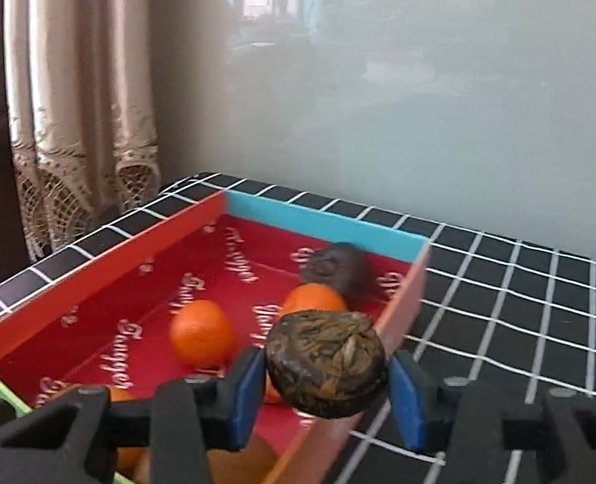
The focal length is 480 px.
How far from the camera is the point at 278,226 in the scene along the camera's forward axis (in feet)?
1.231

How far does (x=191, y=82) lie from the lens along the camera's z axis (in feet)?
2.054

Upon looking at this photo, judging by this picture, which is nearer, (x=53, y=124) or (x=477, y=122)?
(x=477, y=122)

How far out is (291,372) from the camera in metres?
0.117

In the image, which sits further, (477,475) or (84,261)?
(84,261)

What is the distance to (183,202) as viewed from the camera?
1.676ft

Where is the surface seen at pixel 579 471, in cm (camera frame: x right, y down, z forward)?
(4.0, 3.3, 5.6)

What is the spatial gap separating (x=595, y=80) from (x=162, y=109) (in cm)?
55.8

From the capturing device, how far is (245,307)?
1.123 ft

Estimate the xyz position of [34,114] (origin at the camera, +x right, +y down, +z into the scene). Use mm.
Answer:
(-349, -166, 561)

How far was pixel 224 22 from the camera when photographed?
0.569m

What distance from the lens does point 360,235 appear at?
1.129 ft

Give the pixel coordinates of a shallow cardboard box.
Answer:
[409, 304]

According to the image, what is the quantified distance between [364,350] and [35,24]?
1.927ft

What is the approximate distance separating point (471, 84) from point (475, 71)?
15 mm

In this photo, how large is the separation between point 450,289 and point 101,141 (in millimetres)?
487

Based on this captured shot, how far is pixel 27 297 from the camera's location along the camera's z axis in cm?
34.4

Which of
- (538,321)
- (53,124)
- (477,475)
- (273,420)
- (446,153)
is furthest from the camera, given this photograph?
(53,124)
